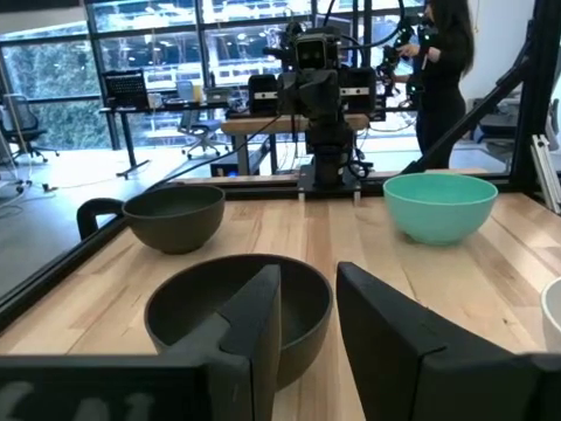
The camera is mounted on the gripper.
Question: What's the z-distance of pixel <462, 280> from the camera?
(A) 75 cm
(B) 124 cm
(C) 45 cm
Answer: C

Question: What's the distance from my viewpoint to pixel <530, 159>?
(A) 250 cm
(B) 134 cm
(C) 71 cm
(D) 469 cm
Answer: C

Question: Need to know if pixel <30, 214> is further from the camera than pixel <28, 336>.
(A) No
(B) Yes
Answer: B

Question: From this vantage point, how far off is pixel <451, 133>?
(A) 36 cm
(B) 292 cm
(C) 72 cm
(D) 145 cm
Answer: C

Question: Checking: how far is pixel <435, 80> from my camera right now?
(A) 220 cm
(B) 63 cm
(C) 118 cm
Answer: A

Question: Find the depth of pixel <305, 350>.
(A) 18 cm
(B) 28 cm
Answer: B

